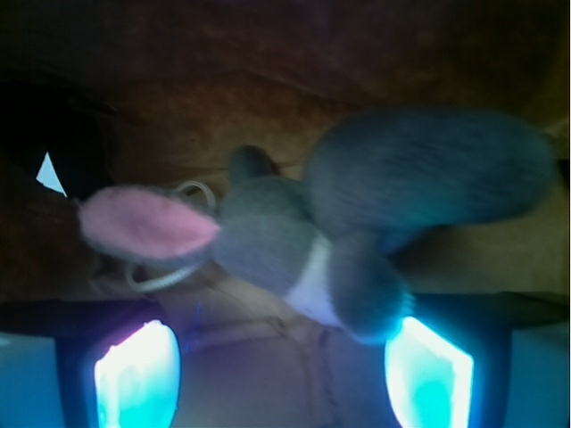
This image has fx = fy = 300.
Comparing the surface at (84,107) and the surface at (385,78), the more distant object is the surface at (84,107).
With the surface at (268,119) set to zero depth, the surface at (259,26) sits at -3.4 centimeters.
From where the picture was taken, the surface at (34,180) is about 8.6 centimeters away.
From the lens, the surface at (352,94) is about 6.9 centimeters away.
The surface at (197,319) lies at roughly 8.6 centimeters from the camera.
